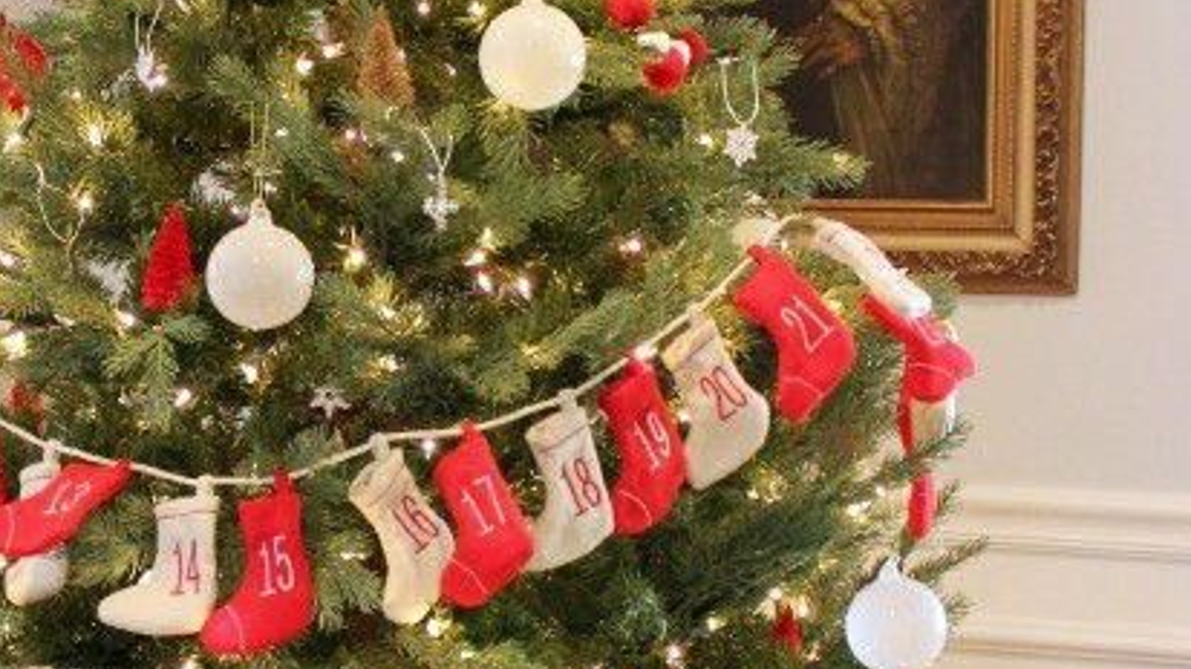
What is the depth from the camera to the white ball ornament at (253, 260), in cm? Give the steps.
Edges: (220, 237), (300, 316)
Physical span parallel to the image plane ≈ 8.2 cm
Apparent span = sqrt((300 - 220)^2 + (316 - 237)^2) = 112 px
Focal length ≈ 2300 px
Distance from the camera = focal length * physical span / apparent span = 2300 * 8.2 / 112 = 168.4 cm
